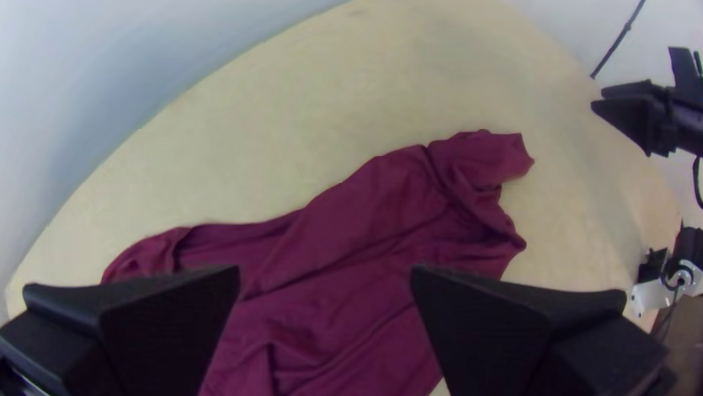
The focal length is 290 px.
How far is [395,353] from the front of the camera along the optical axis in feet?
0.792

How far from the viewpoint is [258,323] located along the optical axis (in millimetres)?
239

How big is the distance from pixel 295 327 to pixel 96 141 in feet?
1.665

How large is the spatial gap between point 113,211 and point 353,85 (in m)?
0.372

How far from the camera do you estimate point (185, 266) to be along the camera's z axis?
26.9 cm

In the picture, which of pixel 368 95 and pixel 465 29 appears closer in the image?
pixel 368 95

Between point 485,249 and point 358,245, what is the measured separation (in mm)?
132

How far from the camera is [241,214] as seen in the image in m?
0.298

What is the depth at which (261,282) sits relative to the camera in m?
0.259

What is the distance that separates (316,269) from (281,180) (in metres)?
0.107

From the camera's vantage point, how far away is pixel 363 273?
26.8 centimetres

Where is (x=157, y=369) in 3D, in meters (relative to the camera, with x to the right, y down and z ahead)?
(-0.045, 0.041, 0.049)

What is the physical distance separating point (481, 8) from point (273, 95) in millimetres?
440

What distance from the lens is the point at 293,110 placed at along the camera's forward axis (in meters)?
0.345

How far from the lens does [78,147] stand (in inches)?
14.10

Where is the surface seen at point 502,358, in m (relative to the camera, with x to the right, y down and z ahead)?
(0.037, 0.038, 0.056)

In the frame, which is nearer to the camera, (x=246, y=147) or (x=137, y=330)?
(x=137, y=330)

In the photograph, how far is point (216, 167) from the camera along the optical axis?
31.9cm

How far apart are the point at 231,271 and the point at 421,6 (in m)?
0.533

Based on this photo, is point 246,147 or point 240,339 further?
point 246,147

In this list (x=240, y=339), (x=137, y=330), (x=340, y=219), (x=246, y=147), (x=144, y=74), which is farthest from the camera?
(x=144, y=74)

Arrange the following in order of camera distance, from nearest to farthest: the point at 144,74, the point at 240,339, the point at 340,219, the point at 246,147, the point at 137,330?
the point at 137,330 → the point at 240,339 → the point at 340,219 → the point at 246,147 → the point at 144,74

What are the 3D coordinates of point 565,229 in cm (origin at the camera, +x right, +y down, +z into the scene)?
(26.7, 3.8, 28.7)
